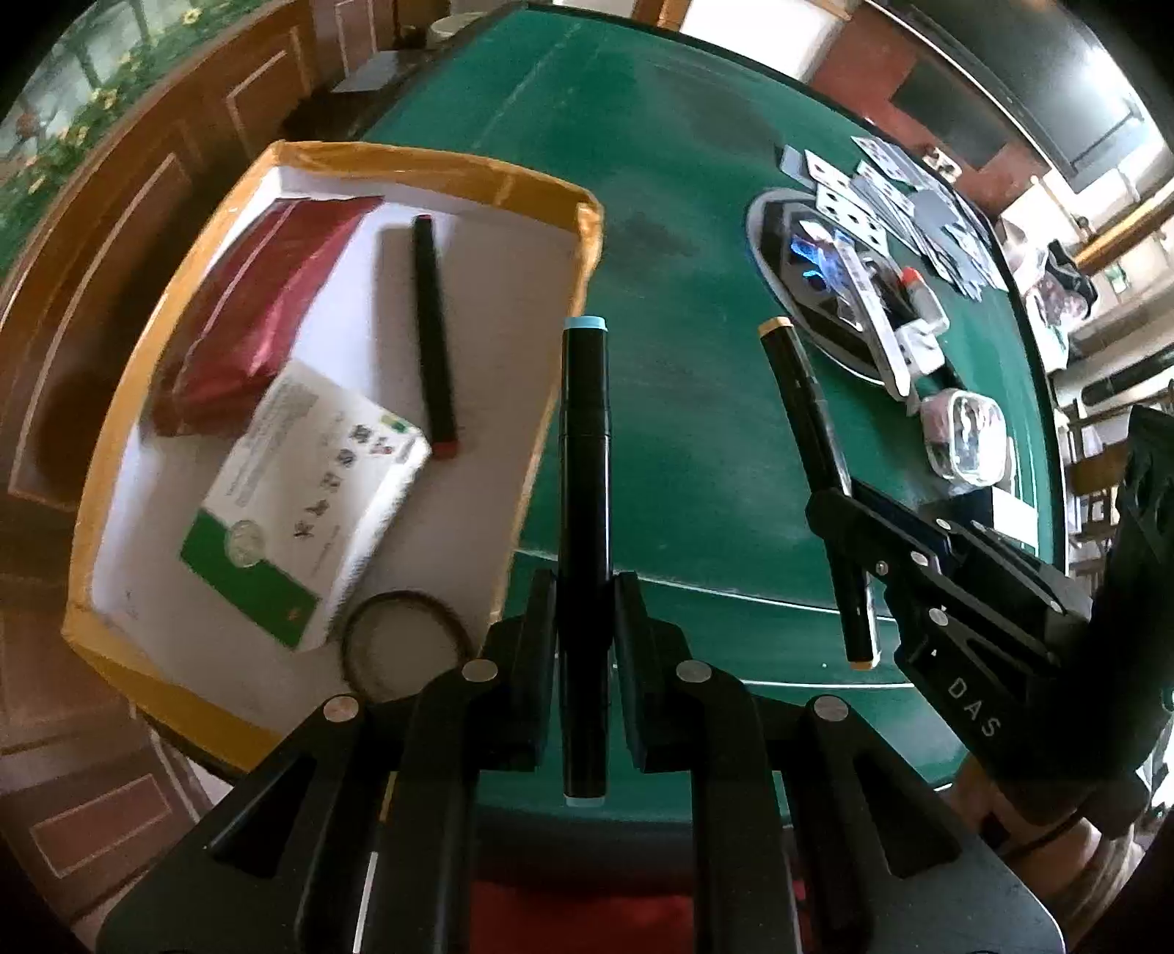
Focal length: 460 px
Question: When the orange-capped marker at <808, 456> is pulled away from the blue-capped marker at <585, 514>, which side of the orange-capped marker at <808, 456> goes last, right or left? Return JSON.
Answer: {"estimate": "left"}

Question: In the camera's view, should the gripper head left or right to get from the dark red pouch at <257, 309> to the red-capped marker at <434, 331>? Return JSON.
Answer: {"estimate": "right"}

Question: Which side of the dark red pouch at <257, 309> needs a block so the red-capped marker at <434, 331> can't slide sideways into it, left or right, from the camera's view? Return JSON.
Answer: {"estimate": "right"}

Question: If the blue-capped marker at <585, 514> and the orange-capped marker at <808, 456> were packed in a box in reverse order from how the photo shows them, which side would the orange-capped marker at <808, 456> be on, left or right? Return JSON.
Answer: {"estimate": "left"}

